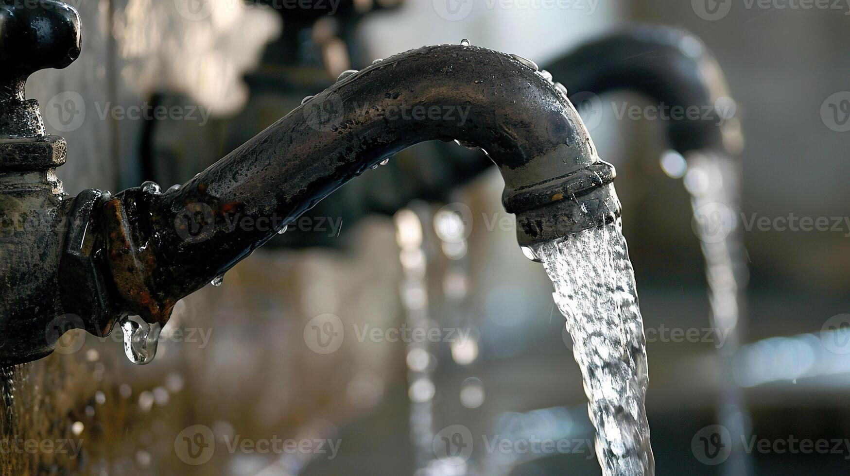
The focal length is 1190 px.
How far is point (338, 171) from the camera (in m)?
0.347
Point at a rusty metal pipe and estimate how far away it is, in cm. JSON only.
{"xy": [354, 147], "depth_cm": 34.5}
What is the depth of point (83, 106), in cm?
46.7
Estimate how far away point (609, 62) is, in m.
0.498
